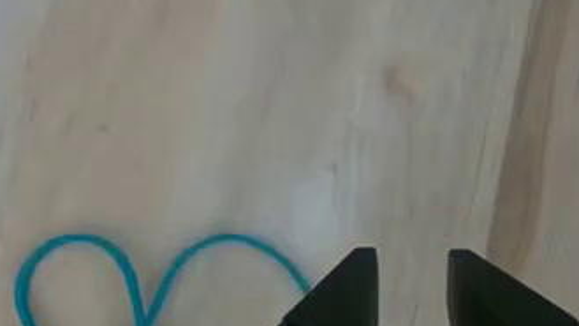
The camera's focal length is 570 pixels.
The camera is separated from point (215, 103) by 164 millimetres.
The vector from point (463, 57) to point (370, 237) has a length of 56 millimetres.
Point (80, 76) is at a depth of 170 millimetres.
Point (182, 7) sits 169 millimetres from the camera.
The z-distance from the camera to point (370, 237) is 153 millimetres.
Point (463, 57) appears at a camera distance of 156 millimetres.
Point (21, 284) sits 164 millimetres from the camera.
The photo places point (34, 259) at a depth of 165 millimetres.
